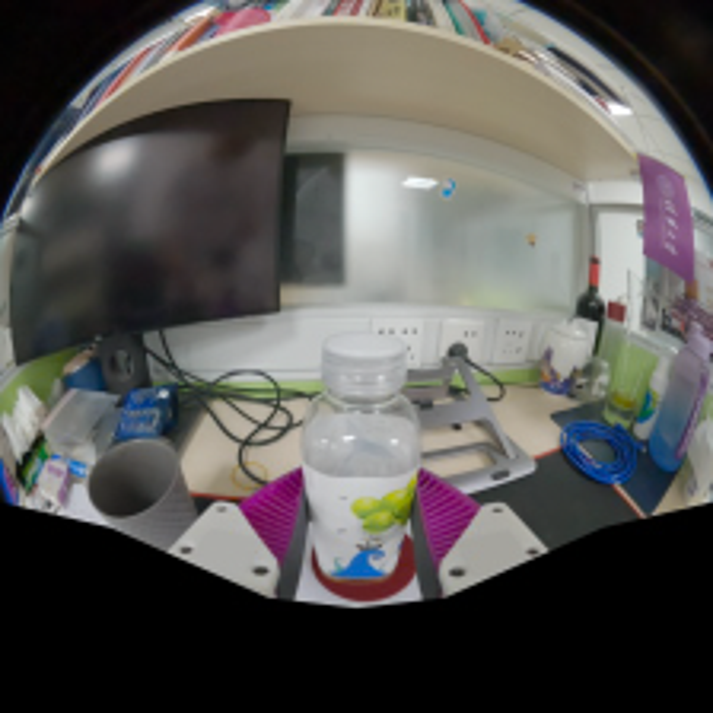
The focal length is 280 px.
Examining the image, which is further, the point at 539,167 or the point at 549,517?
the point at 539,167

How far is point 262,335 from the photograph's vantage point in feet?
1.350

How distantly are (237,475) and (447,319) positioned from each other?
37.6 cm

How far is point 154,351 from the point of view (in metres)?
0.381

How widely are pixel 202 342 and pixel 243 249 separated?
0.597 ft

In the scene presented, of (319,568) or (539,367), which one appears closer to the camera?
(319,568)

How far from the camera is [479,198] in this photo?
39.3 cm

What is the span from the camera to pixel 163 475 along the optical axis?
16.8 cm

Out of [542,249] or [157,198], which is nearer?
[157,198]

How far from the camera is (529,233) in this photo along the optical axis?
0.420m

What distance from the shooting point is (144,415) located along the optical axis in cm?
28.5

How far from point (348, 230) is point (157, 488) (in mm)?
415

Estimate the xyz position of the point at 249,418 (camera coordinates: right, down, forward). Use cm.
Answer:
(-15.6, 9.1, 37.2)

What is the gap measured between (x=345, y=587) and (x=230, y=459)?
0.698ft

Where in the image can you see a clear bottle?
(361, 463)

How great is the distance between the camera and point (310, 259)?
0.409m

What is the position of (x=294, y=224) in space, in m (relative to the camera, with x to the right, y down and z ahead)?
(-0.098, -0.200, 0.385)

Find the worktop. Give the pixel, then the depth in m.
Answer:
[526,479], 0.252 m

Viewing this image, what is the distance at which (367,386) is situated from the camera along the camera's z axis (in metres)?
0.099
